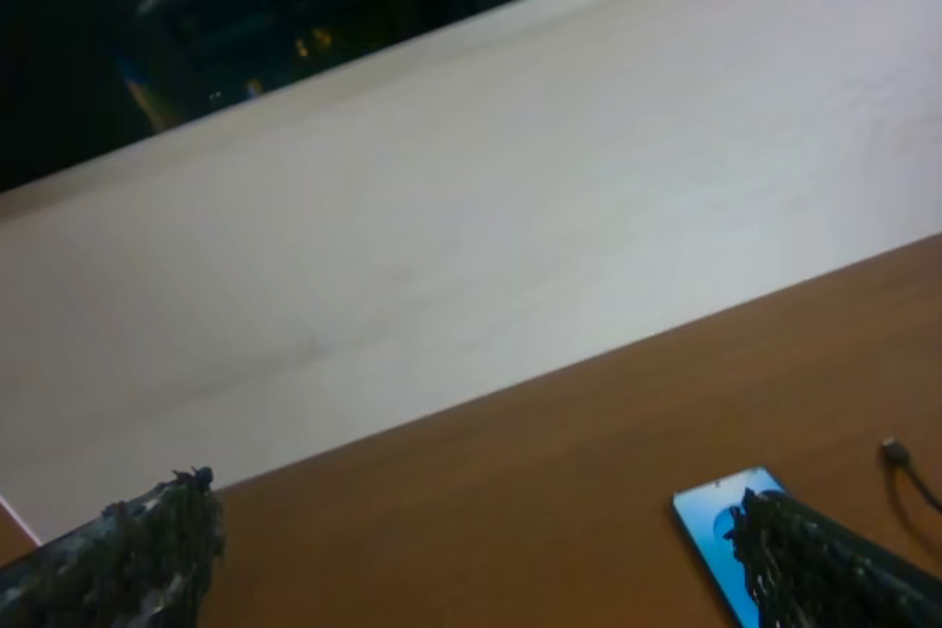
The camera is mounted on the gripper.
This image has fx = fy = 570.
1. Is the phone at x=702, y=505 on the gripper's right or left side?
Should be right.
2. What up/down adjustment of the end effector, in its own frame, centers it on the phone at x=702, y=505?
Shift 230 mm down.
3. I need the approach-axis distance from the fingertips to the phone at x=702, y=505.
Approximately 235 mm.
